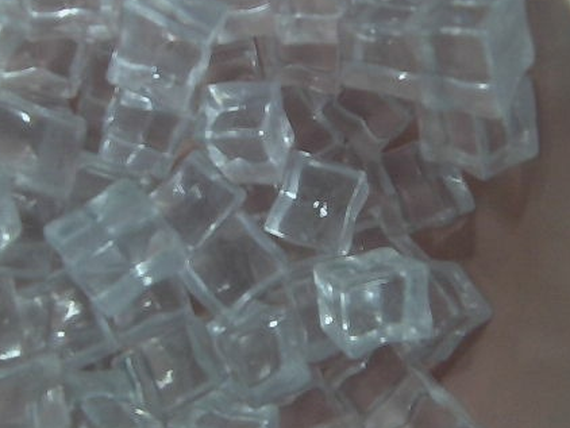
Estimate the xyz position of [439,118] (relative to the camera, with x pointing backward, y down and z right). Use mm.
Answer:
(-167, -26, 42)

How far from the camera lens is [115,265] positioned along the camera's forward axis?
0.535ft

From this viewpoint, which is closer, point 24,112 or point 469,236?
point 24,112

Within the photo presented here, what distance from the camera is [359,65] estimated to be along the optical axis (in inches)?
6.78

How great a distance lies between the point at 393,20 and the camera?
0.534 ft

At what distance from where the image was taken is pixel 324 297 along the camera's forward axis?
0.17m

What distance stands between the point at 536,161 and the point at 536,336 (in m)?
0.04

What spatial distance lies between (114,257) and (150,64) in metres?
0.05

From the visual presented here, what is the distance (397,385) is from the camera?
0.18 meters

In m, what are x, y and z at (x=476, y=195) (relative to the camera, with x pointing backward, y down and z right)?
(-0.182, -0.006, 0.056)

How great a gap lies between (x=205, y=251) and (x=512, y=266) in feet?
0.28

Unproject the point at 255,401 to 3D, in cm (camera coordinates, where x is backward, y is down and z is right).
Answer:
(-17.4, 5.1, -0.8)

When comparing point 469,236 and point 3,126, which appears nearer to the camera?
point 3,126

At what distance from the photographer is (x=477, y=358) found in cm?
17.9

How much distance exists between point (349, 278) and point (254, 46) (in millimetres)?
70

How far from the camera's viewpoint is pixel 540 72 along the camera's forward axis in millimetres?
152

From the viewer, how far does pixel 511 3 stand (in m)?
0.14

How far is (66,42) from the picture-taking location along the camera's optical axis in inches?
6.30

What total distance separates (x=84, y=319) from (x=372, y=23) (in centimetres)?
10.9
